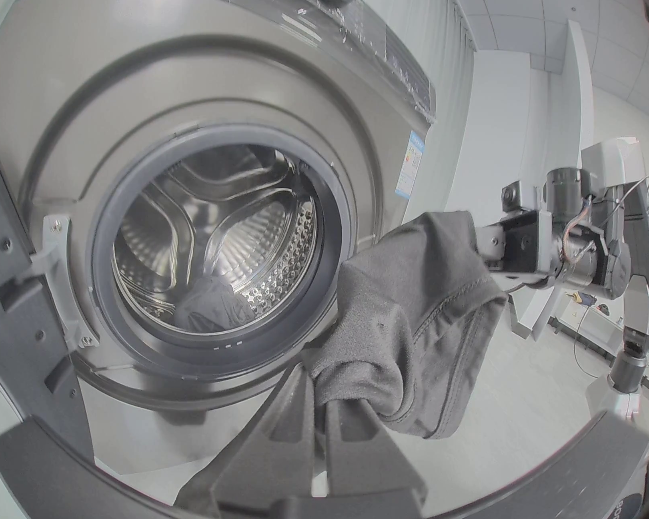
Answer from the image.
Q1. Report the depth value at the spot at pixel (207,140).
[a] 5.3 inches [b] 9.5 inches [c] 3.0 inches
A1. [a]

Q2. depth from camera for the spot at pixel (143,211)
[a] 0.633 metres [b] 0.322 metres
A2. [b]

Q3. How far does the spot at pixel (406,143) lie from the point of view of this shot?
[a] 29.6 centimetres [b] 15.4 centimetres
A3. [a]

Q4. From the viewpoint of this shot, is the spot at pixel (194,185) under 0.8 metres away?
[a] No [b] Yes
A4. [b]

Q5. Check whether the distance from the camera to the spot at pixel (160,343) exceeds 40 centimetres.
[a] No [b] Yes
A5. [a]

